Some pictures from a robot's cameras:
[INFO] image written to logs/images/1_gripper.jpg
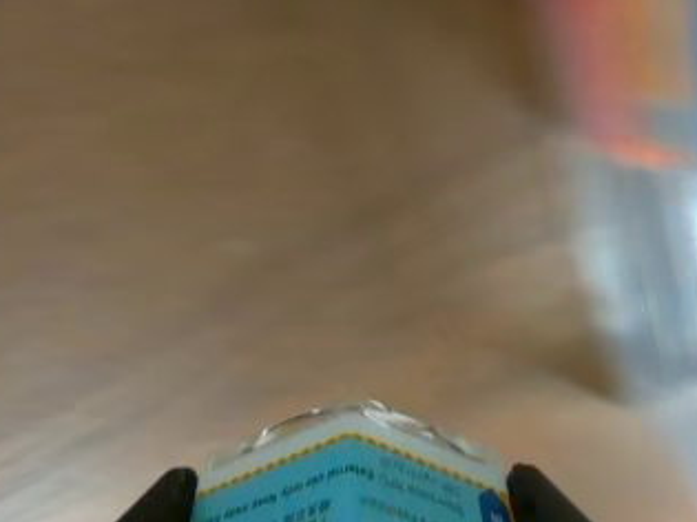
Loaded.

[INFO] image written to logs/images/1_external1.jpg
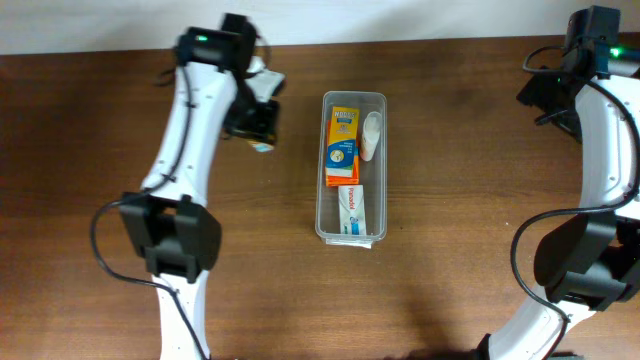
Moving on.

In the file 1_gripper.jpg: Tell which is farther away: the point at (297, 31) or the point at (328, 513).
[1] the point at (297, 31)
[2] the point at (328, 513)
1
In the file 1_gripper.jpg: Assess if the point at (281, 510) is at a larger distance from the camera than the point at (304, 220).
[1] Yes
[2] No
2
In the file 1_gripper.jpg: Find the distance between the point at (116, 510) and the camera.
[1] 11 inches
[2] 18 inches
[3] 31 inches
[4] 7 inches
1
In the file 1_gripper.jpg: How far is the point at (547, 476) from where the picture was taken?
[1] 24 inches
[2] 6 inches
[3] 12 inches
3
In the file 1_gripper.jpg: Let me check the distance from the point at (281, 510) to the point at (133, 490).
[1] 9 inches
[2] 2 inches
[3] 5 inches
1
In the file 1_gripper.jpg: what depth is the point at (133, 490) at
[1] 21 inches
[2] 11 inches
2
